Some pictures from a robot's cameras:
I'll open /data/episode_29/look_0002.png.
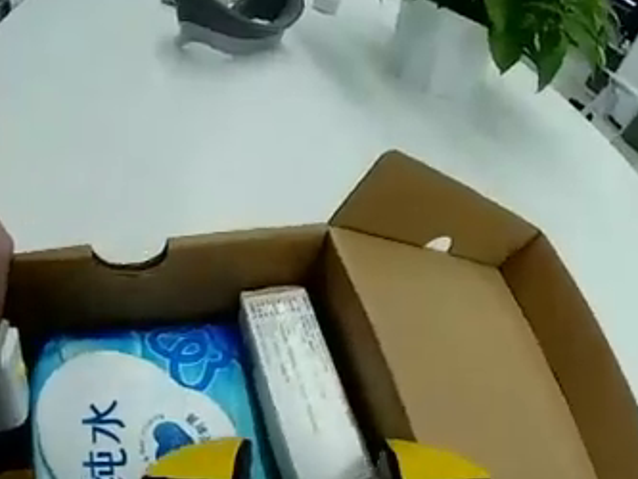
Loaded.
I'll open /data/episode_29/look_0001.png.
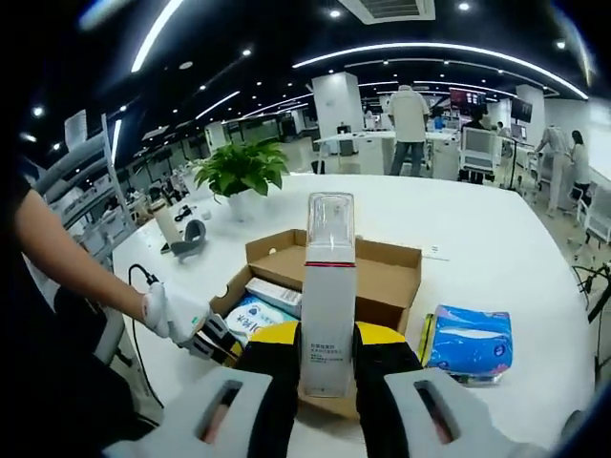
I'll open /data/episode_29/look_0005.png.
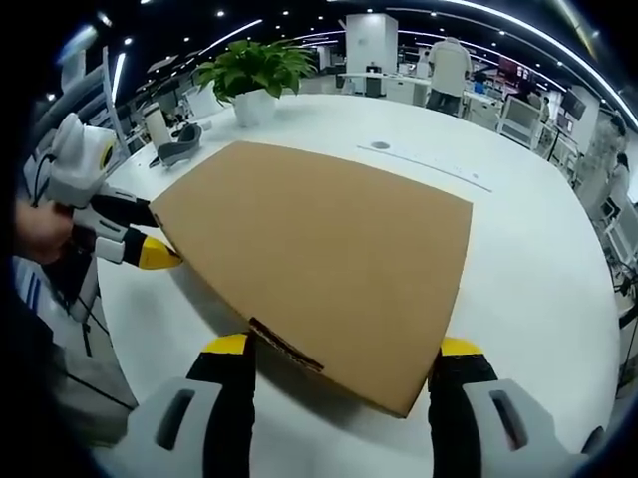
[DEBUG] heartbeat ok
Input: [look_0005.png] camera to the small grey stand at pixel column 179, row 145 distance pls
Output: 40.2 cm
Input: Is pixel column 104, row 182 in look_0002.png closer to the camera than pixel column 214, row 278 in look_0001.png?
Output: Yep
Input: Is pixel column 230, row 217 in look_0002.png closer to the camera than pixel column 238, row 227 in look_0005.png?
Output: Nope
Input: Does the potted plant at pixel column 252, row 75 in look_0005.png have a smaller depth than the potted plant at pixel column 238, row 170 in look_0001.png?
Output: Yep
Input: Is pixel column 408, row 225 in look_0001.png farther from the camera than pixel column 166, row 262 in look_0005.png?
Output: Yep
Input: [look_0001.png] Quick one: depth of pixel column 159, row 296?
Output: 15.0 cm
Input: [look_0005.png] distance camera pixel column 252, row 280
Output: 10.3 cm
